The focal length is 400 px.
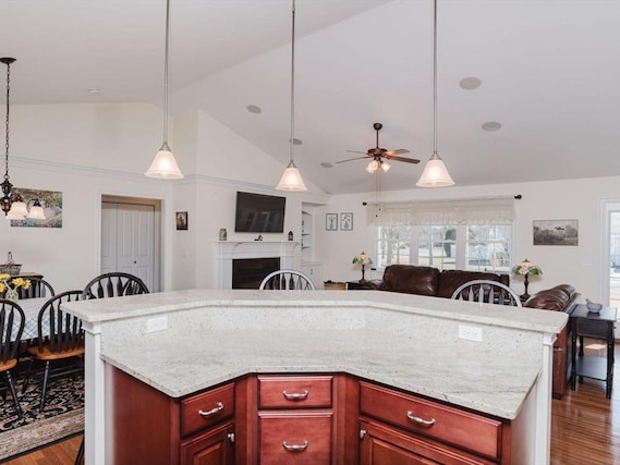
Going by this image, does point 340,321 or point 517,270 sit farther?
point 517,270

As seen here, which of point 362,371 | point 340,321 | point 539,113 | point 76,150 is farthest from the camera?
point 76,150

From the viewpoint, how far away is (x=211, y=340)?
6.61 feet

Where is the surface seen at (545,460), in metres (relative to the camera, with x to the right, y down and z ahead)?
(1.02, 0.99, 1.78)

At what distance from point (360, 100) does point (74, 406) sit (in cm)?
440

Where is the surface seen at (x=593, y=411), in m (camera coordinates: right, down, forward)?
(2.38, 1.50, 3.46)

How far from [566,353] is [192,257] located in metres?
4.99

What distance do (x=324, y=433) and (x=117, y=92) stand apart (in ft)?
14.2

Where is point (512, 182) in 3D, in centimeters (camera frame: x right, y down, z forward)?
(320, -79, 646)

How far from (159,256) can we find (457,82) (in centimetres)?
548

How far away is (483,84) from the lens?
4.32 m

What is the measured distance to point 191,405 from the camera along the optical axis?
146 centimetres

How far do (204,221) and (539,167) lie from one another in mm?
5055

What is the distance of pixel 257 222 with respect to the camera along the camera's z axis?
7.11m

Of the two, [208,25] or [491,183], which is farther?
[491,183]

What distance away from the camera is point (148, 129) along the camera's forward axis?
20.7 feet

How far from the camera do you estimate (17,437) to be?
2694 millimetres

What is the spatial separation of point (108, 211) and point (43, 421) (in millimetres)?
4327

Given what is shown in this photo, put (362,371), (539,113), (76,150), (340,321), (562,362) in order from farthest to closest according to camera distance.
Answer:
(76,150), (539,113), (562,362), (340,321), (362,371)

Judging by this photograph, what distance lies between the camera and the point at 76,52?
304 cm

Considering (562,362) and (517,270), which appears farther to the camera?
(517,270)

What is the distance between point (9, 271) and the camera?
14.7ft

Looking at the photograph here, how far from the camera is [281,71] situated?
15.9ft
